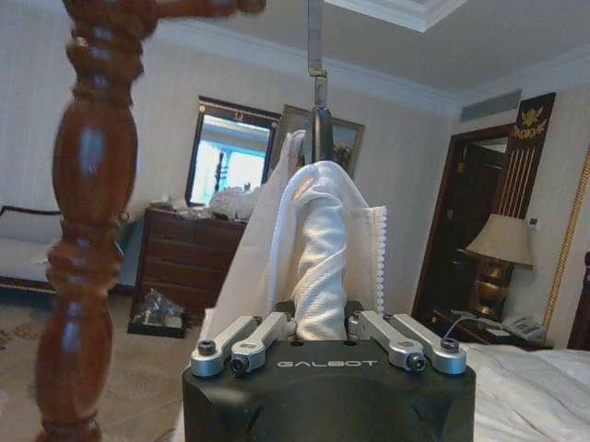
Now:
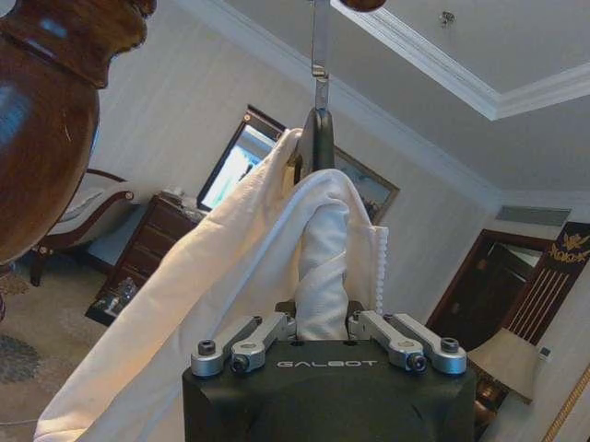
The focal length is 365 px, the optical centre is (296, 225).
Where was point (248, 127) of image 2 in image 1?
[206, 117]
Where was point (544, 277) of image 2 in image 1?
[515, 158]
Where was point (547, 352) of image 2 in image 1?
[534, 221]
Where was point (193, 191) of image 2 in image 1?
[178, 193]
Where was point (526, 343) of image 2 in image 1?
[516, 220]
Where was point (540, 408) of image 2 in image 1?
[541, 270]
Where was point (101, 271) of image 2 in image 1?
[125, 294]
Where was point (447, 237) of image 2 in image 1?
[422, 154]
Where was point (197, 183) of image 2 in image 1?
[180, 185]
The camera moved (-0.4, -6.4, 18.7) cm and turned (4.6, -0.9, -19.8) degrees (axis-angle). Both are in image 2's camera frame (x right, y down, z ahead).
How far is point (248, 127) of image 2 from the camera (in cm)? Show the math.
In image 1: (206, 117)
Lens distortion: small
With the camera's turn undone = (206, 117) rotated by (-4.6, 0.9, 19.8) degrees = (250, 126)
Shift in x = 250 − 248 = 2 px, too small to triangulate
Estimated depth ≈ 315.2 cm
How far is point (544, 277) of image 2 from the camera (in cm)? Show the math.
In image 1: (515, 158)
Lens distortion: small
With the camera's turn undone = (515, 158) rotated by (-4.6, 0.9, 19.8) degrees = (527, 266)
Shift in x = 527 − 544 = -17 px
Pixels from centre = 527 − 296 = 231 px
Depth = (focal length × move right − pixels from centre × move ahead) ÷ shift = (365 × (-0.4) − 231 × 18.7) ÷ (-17) = (-146 − 4319.7) ÷ (-17) = -4465.7 ÷ (-17) = 262.7 cm
